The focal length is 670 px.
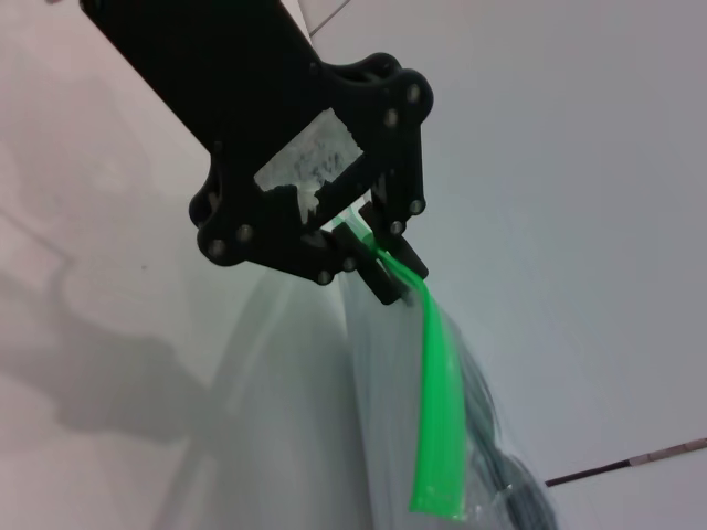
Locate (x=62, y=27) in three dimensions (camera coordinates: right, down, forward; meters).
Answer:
(-0.155, -0.125, 0.352)

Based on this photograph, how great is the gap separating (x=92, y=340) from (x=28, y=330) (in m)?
0.03

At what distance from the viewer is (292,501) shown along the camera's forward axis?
34.1 cm

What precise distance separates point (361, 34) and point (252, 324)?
32.1 cm

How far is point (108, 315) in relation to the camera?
0.995 feet

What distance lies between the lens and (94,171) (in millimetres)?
329

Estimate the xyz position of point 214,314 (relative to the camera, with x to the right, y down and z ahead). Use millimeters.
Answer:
(-77, 25, 351)

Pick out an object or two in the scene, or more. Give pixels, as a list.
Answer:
- zipper (435, 410)

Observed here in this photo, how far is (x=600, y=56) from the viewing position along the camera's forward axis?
43.9 centimetres

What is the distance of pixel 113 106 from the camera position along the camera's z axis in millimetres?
356

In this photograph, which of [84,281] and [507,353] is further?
[507,353]

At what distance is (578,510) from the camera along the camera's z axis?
1.300 ft

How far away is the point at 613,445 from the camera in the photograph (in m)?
0.39

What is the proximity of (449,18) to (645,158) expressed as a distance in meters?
0.20

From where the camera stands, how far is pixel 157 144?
0.37 metres

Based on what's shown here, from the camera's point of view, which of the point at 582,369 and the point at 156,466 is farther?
the point at 582,369

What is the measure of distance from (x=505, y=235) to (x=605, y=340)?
0.10m
